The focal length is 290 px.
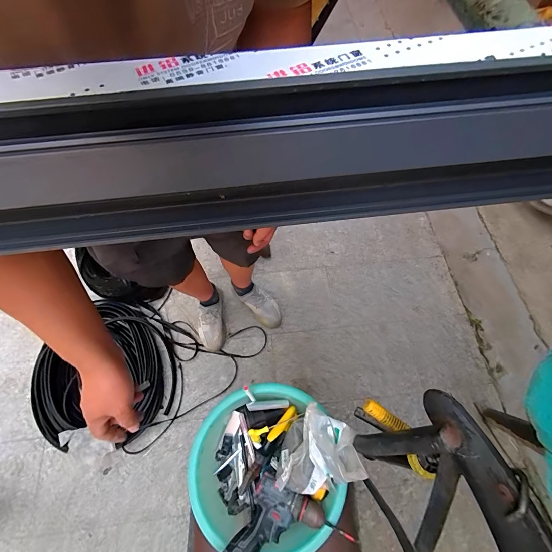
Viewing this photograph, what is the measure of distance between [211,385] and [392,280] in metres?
0.919

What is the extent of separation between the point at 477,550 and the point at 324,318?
3.237ft

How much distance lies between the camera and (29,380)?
1.175 metres

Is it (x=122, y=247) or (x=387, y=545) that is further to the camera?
(x=387, y=545)

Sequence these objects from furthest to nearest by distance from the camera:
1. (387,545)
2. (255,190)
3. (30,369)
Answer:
(30,369)
(387,545)
(255,190)

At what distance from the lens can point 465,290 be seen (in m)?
1.334

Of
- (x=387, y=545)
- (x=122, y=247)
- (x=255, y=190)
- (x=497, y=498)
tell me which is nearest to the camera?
(x=255, y=190)

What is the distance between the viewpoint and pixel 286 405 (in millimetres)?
665

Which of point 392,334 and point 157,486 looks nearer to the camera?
point 157,486

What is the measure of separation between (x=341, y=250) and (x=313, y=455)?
3.399ft

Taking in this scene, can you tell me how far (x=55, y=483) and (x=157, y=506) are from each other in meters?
0.393

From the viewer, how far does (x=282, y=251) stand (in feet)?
4.645

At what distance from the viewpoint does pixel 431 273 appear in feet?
4.491

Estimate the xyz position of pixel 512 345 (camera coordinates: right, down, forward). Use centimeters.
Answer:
(99.8, 29.2, 121.8)

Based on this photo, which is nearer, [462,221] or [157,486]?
[157,486]

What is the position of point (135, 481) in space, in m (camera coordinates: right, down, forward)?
(-0.510, 0.747, 1.048)

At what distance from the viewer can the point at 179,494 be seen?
1.021m

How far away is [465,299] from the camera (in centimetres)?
132.1

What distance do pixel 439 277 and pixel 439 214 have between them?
0.338 metres

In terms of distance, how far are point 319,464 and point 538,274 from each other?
1.362 meters

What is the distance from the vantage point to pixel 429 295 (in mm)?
1308

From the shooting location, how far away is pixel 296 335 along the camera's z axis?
1259 mm

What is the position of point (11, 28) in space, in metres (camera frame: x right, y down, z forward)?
(-0.147, -0.138, 0.161)
